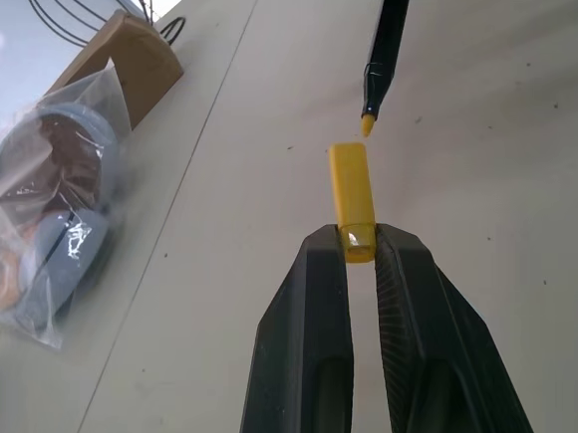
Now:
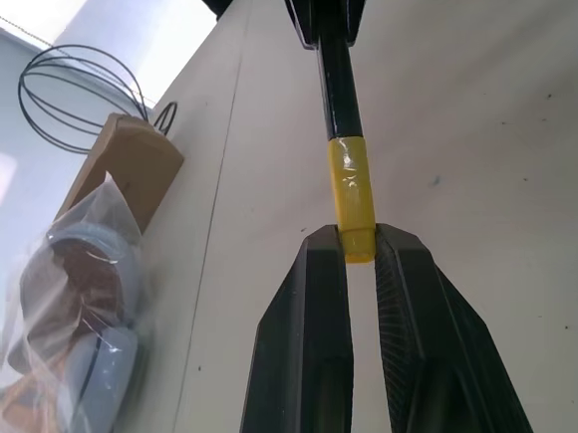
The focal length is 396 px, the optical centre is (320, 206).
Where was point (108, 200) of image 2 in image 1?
[104, 88]
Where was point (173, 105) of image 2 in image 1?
[181, 20]
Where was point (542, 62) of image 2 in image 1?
[535, 42]
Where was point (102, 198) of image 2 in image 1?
[99, 84]
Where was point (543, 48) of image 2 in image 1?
[540, 31]
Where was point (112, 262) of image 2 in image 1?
[98, 146]
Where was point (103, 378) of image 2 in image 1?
[69, 249]
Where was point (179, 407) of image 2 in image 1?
[138, 287]
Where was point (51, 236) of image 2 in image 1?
[42, 107]
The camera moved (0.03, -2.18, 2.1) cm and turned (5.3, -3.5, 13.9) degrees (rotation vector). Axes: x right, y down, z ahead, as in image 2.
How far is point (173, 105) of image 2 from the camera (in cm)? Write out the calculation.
In image 1: (181, 20)
Lens distortion: small
With the camera's turn undone = (181, 20) rotated by (-5.3, 3.5, -13.9) degrees = (178, 99)
Shift in y = 99 - 105 = -6 px, too small to triangulate
Depth by eye ~ 72.1 cm
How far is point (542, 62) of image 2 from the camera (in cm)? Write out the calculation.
In image 1: (535, 42)
Lens distortion: small
With the camera's turn undone = (535, 42) rotated by (-5.3, 3.5, -13.9) degrees = (516, 30)
Shift in y = 30 - 62 = -32 px
Pixels from centre = 30 - 206 = -176 px
Depth = (focal length * move down - pixels from centre * move ahead) / shift = (396 * (-2.18) - (-176) * 2.1) / (-32) = (-863.28 - (-369.6)) / (-32) = -493.68 / (-32) = 15.4 cm
